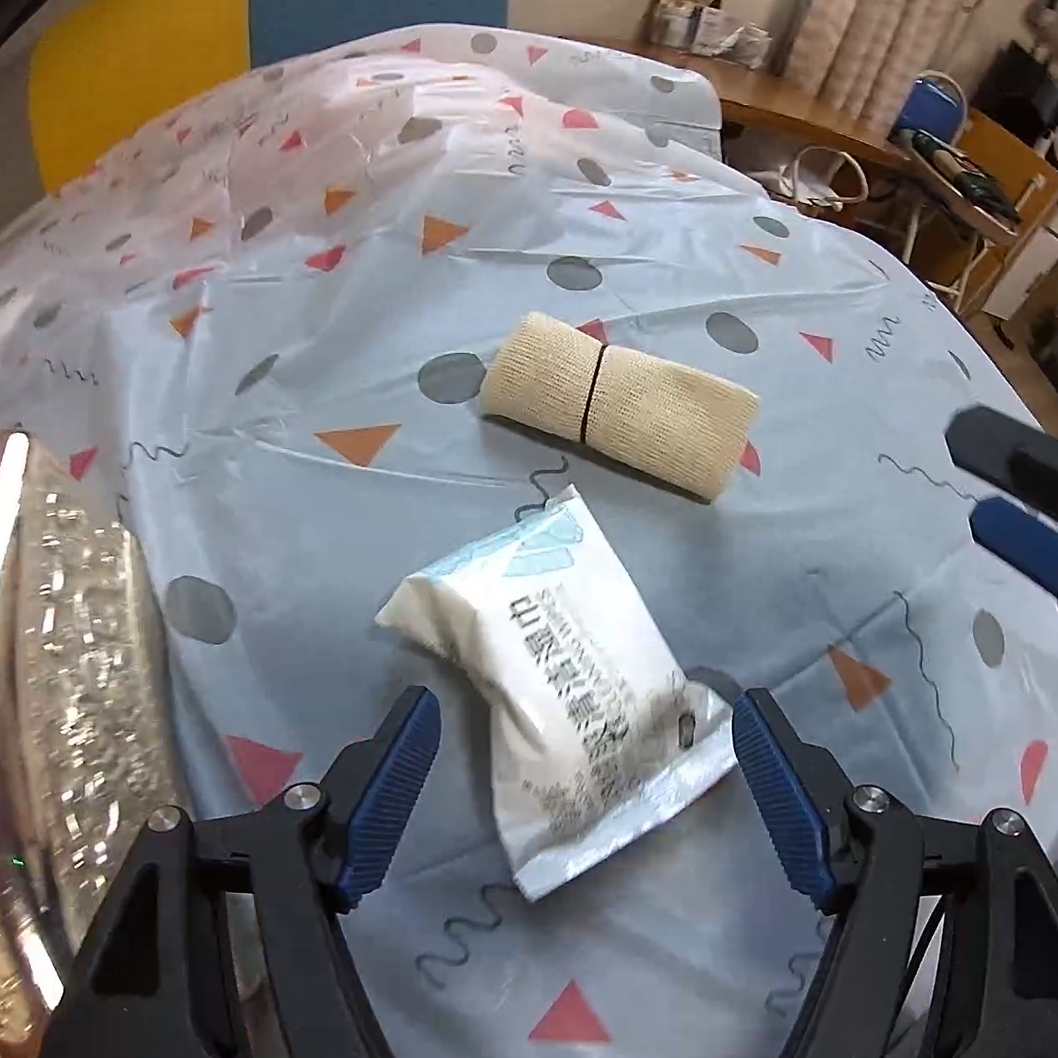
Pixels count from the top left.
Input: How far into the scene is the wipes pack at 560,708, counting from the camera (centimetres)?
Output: Somewhere near 13.7 cm.
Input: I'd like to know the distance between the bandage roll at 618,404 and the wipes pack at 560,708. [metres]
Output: roughly 0.116 m
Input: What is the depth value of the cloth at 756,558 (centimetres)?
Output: About 20.3 cm.
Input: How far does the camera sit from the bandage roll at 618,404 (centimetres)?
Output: 19.2 cm, roughly.
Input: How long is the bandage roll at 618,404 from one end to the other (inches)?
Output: 4.2 in, roughly.
